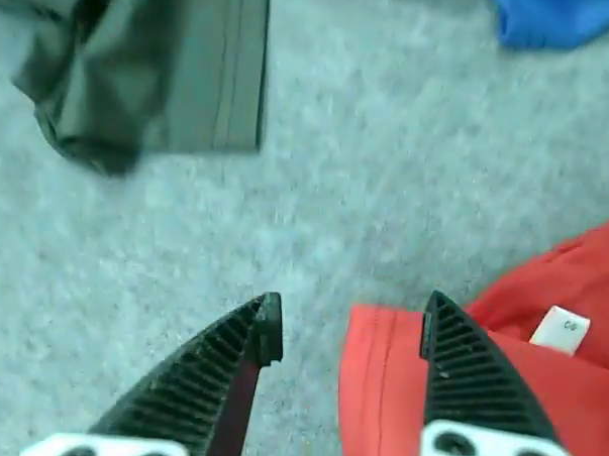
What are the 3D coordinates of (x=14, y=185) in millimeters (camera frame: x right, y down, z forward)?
(-127, -19, 201)

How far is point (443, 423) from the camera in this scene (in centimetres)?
7.9

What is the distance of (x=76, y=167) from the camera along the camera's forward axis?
20.0cm

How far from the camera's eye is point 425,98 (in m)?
0.19

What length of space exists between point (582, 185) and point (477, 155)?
4.3cm

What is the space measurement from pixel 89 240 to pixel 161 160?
46mm

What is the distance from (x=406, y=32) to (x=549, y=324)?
0.13 metres

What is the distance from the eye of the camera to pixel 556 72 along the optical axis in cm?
19.0

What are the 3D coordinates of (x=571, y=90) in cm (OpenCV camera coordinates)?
(10.9, -5.6, 18.9)

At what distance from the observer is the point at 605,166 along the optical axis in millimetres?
187

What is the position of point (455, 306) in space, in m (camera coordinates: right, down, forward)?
(0.038, 0.020, 0.117)

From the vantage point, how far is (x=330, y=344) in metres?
0.19

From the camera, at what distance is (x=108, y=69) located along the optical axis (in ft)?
0.59

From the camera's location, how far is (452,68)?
0.19 metres

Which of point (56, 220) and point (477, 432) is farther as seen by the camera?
point (56, 220)

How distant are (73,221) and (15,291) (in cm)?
3.9

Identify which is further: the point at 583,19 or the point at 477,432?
the point at 583,19

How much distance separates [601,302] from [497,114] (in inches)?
3.31

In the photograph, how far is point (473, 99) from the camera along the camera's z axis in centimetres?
19.1

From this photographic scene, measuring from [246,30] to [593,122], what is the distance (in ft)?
0.48

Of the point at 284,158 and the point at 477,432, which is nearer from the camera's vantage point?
the point at 477,432
